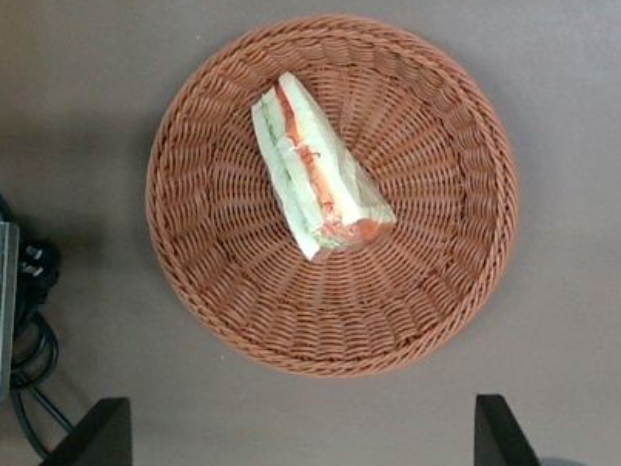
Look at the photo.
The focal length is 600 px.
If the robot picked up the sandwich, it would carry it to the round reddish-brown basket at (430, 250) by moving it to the right in the frame.
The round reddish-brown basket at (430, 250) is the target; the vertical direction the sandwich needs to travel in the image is down.
